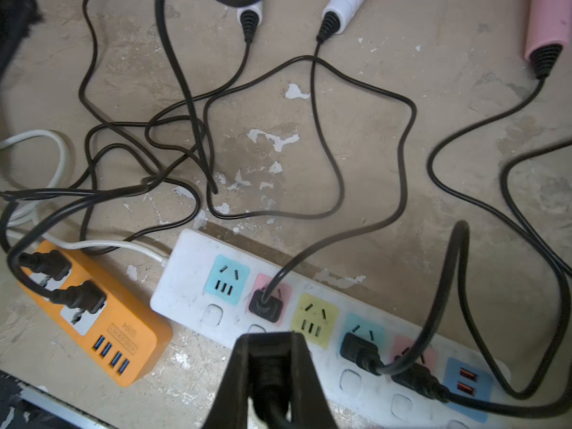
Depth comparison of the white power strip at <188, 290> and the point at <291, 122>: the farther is the point at <291, 122>.
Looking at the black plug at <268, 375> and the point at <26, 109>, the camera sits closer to the black plug at <268, 375>.
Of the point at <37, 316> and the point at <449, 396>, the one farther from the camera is the point at <37, 316>.
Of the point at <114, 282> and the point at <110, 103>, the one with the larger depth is the point at <110, 103>.
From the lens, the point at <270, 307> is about 20 cm away.
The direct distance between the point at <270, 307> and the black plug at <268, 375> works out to 13 cm.
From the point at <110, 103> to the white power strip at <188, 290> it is 26 cm.
